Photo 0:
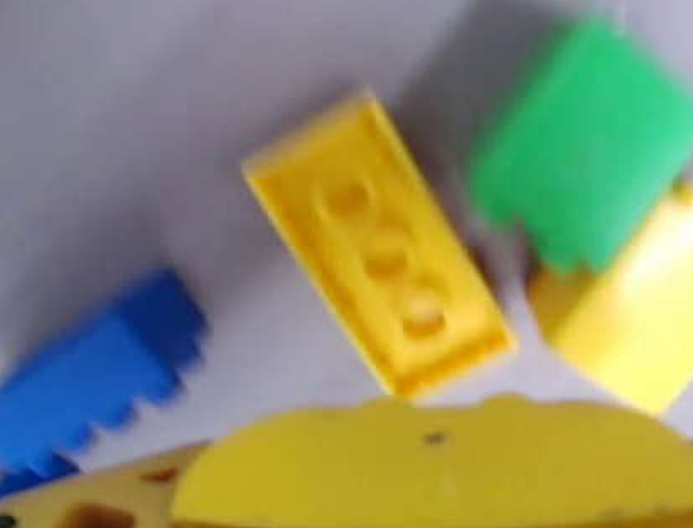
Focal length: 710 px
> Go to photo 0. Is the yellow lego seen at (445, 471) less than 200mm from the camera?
yep
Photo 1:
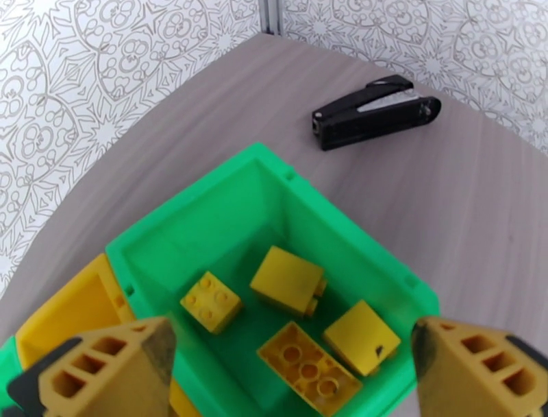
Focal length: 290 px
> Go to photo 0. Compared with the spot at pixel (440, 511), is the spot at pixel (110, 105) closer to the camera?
nope
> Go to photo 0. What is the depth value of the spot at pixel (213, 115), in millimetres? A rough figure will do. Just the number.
156
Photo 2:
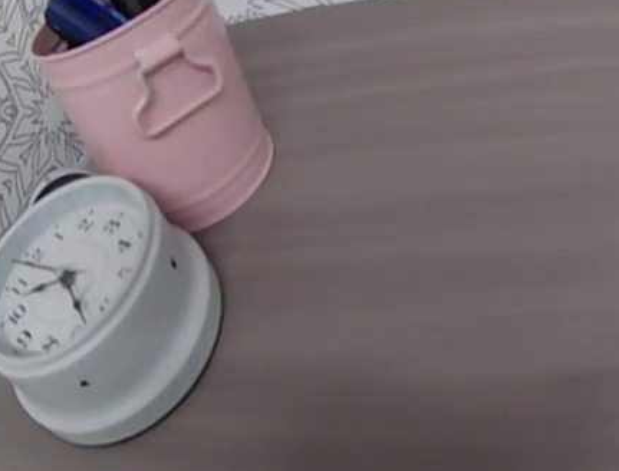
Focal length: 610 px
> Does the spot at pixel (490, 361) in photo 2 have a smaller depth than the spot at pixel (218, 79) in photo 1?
yep
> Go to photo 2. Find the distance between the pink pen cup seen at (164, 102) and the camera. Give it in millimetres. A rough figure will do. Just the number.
253
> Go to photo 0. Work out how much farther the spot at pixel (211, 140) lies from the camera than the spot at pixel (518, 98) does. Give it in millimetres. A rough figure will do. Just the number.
28
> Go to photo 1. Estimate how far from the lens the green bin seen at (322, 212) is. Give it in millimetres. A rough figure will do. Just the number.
151
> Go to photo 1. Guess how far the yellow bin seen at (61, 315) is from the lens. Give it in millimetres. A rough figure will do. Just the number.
128
